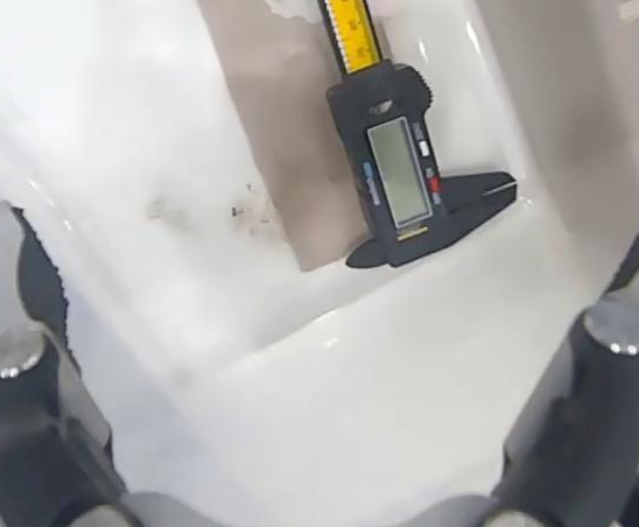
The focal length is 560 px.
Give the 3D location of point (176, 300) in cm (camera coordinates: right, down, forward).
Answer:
(-5.5, 1.4, 22.3)

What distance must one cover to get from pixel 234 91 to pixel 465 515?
16.1cm

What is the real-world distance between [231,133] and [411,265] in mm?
91

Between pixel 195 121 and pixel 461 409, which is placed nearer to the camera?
pixel 195 121

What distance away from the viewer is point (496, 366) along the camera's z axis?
0.262 meters

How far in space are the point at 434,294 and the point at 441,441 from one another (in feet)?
0.257

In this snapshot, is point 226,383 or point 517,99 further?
point 226,383

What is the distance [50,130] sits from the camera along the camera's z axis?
188 millimetres

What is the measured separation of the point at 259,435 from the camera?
0.257 metres

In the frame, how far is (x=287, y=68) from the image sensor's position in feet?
0.625

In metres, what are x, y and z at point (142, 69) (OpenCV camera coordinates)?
(-0.060, -0.066, 0.184)

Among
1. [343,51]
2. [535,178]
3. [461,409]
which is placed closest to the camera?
[343,51]

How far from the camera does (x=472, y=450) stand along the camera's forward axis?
0.923 feet

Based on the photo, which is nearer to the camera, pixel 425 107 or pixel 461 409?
pixel 425 107

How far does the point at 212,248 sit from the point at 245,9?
8.9cm

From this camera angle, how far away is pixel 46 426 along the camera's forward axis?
0.077 metres

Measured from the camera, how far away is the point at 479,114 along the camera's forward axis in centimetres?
20.8

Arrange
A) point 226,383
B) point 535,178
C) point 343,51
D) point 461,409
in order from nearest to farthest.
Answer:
point 343,51
point 535,178
point 226,383
point 461,409

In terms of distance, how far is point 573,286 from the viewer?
0.823 feet

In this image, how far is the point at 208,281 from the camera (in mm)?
222

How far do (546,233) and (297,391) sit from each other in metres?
0.125

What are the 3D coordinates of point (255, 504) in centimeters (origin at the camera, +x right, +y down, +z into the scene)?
(-2.8, 10.9, 27.3)

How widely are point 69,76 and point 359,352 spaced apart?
0.158 metres
